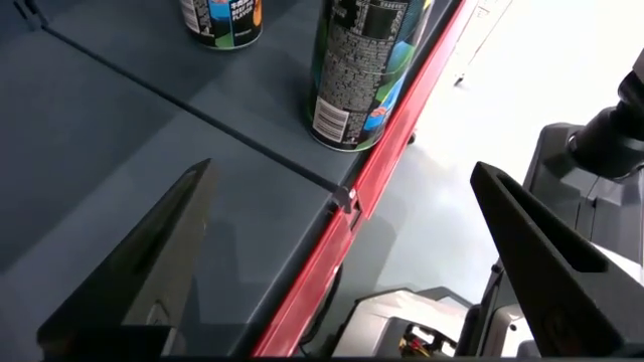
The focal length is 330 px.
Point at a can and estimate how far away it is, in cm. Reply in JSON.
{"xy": [369, 29], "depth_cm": 17.6}
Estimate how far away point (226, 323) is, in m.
0.186
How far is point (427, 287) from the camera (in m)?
1.160
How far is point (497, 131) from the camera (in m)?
1.574
